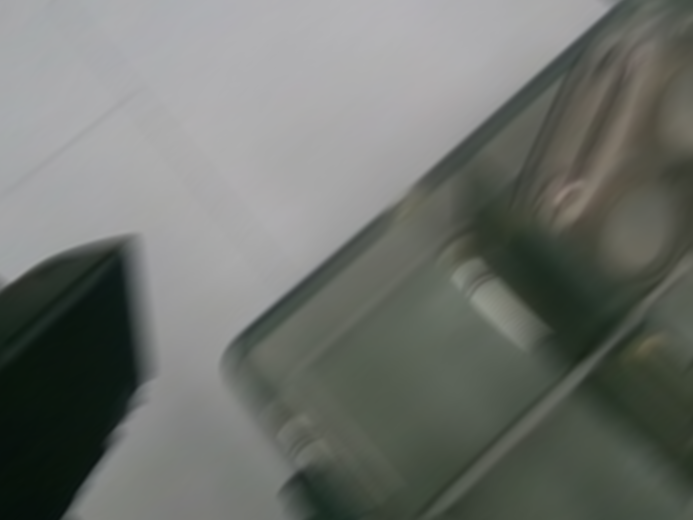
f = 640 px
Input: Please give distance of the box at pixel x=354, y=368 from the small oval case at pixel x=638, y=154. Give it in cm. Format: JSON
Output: {"value_cm": 8.5}
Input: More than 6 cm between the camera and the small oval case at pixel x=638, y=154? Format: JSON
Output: {"value": true}
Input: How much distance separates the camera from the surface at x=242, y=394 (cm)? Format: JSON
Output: {"value_cm": 17.0}
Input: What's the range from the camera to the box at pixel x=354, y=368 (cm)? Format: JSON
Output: {"value_cm": 16.5}
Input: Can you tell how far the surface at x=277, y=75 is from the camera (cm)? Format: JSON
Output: {"value_cm": 19.7}
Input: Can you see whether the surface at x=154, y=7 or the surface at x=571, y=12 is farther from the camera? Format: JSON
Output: {"value": "surface at x=154, y=7"}
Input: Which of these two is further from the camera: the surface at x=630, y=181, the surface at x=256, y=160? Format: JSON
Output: {"value": "surface at x=256, y=160"}
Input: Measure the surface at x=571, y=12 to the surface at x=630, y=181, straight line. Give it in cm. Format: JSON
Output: {"value_cm": 7.6}
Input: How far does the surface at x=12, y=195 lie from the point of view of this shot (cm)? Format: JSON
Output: {"value_cm": 20.1}
